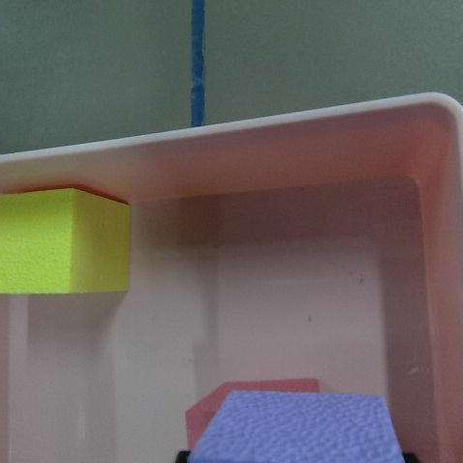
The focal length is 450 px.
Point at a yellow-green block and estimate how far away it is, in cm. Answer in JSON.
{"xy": [57, 240], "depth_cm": 26.3}
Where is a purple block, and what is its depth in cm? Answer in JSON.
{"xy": [257, 426], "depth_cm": 13.4}
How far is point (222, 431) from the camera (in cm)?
13.2
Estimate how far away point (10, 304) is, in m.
0.343
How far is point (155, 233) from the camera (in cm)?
31.3
